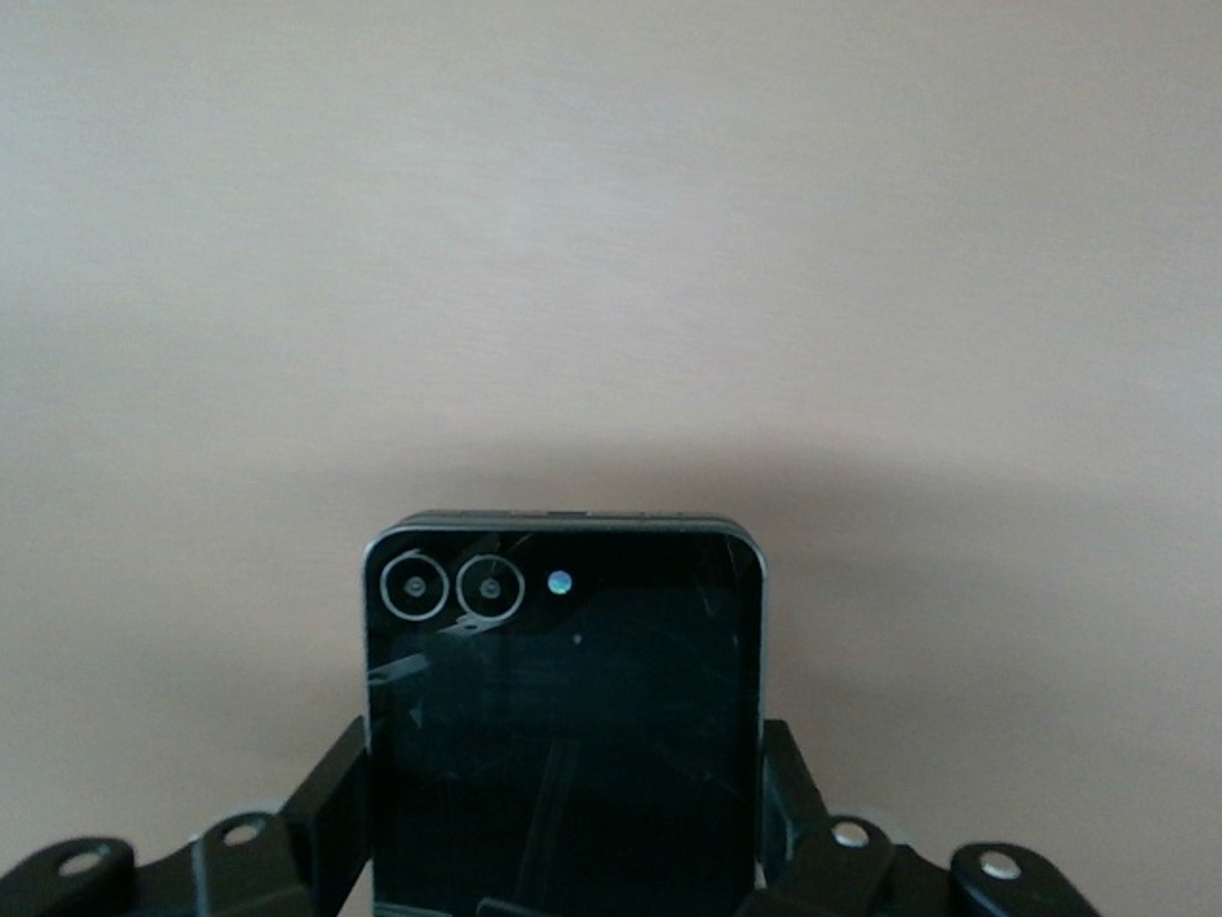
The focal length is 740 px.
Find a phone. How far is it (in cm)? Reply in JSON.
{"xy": [566, 721], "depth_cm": 13.2}
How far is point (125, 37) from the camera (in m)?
0.189
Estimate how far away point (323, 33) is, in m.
0.186
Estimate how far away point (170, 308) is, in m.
0.198
